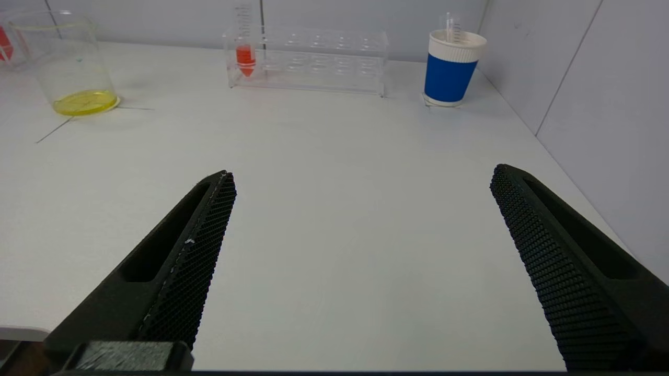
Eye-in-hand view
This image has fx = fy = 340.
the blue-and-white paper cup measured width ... 6.3 centimeters
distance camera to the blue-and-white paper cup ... 44.9 centimeters
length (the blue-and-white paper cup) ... 8.8 centimeters
